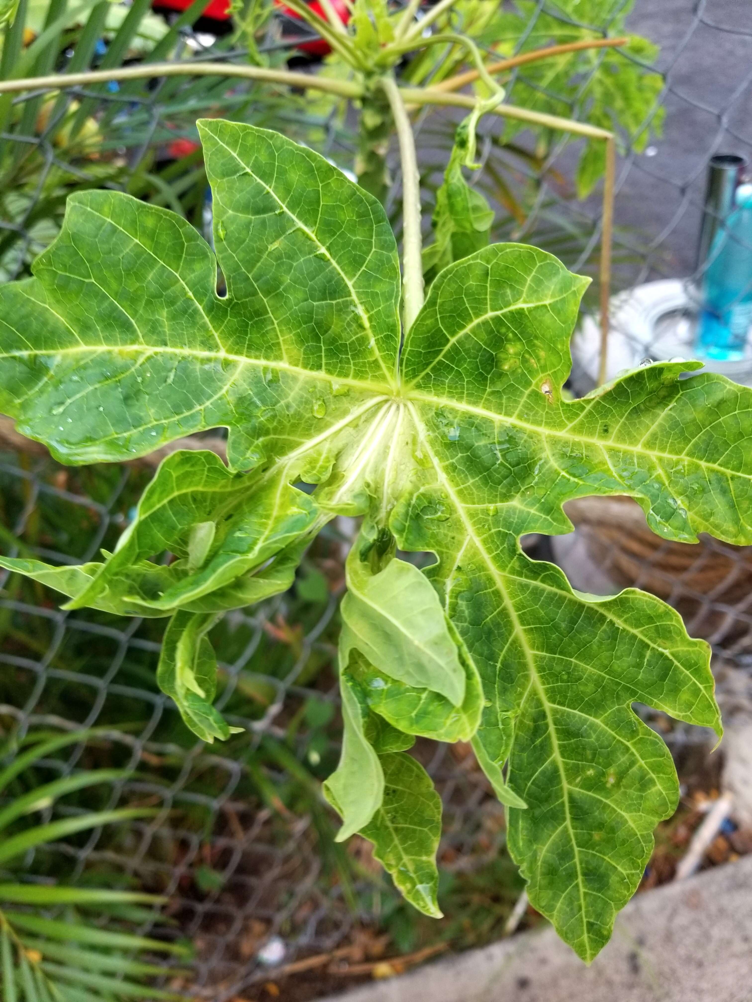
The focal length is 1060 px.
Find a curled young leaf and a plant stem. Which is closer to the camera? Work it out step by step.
Curled young leaf: at (354, 765), depth: about 38.0 cm
Plant stem: at (407, 204), depth: about 45.7 cm
Compare the depths: 38.0 < 45.7
Closer to the camera: curled young leaf
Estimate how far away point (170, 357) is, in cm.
41.2
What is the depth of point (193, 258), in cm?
41.0
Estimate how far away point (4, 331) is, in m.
0.40
